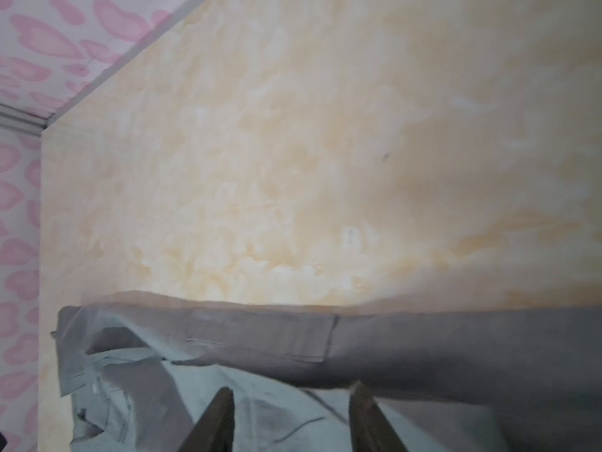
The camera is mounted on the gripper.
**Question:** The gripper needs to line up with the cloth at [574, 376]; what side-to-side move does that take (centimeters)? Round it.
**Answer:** Right by 11 centimeters.

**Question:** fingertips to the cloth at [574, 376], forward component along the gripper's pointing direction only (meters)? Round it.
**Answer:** Around 0.01 meters.

